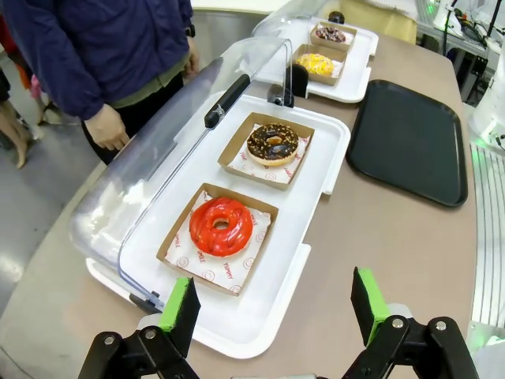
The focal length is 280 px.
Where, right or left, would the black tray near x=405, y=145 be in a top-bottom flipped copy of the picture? right
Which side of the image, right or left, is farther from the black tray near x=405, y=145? left
